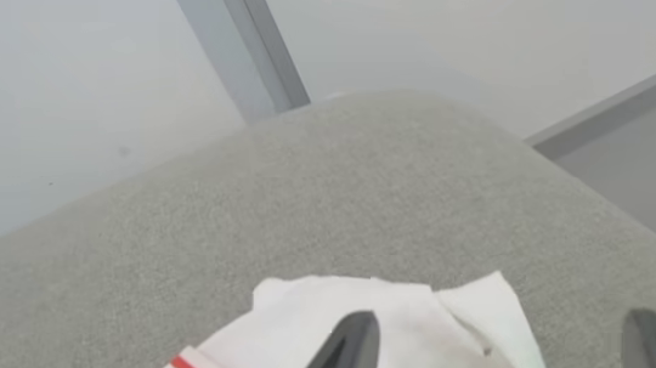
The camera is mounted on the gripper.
<question>For the log: distance between pixel 654,26 and pixel 372,232 in cm? Format: JSON</question>
<answer>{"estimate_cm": 67.7}</answer>
<question>What's the length of the vector from pixel 134,224 to pixel 220,105 in cm? Format: JSON</question>
<answer>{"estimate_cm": 24.6}</answer>
<question>How much larger is the depth of pixel 30,185 than that of pixel 134,224 in cm? Format: JSON</question>
<answer>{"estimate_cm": 21.9}</answer>
<question>Under 46 centimetres from the camera, pixel 372,232? Format: JSON</question>
<answer>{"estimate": true}</answer>
